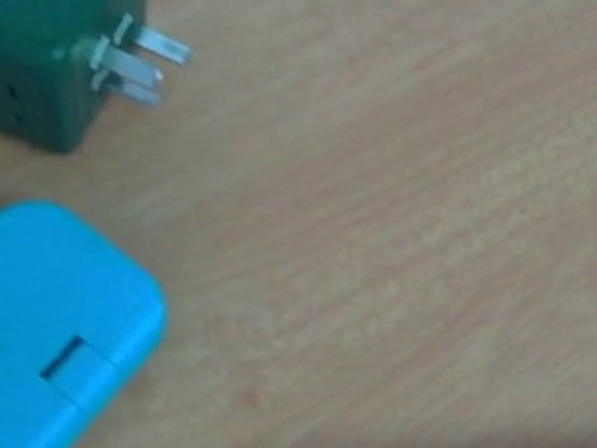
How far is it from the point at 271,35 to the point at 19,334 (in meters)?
0.133

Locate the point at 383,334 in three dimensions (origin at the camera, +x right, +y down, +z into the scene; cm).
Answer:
(2.7, 3.4, 27.7)

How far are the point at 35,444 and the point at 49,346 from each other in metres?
0.026

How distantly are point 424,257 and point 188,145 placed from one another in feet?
0.275

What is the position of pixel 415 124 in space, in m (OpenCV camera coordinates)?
(0.041, -0.034, 0.307)

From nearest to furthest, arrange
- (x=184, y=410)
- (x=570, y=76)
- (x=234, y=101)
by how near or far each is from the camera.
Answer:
(x=184, y=410) → (x=234, y=101) → (x=570, y=76)

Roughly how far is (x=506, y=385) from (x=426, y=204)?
6.4 cm

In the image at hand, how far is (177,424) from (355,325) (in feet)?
0.201

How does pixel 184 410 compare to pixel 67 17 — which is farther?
pixel 184 410

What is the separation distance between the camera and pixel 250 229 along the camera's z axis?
28.2 centimetres

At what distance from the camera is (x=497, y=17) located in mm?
330

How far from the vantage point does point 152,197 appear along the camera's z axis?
281 millimetres

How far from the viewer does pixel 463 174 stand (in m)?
0.303

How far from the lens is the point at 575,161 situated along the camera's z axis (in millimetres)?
313

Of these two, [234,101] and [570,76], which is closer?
[234,101]

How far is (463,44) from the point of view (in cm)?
32.3

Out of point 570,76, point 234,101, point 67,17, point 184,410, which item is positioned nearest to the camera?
point 67,17

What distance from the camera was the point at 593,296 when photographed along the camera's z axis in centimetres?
29.5

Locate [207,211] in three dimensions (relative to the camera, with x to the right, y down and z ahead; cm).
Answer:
(-2.8, -0.4, 28.2)

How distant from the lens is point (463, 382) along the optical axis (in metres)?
0.276

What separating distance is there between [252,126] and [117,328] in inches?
3.32

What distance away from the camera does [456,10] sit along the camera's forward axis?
1.078 ft

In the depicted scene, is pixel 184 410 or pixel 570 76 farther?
pixel 570 76
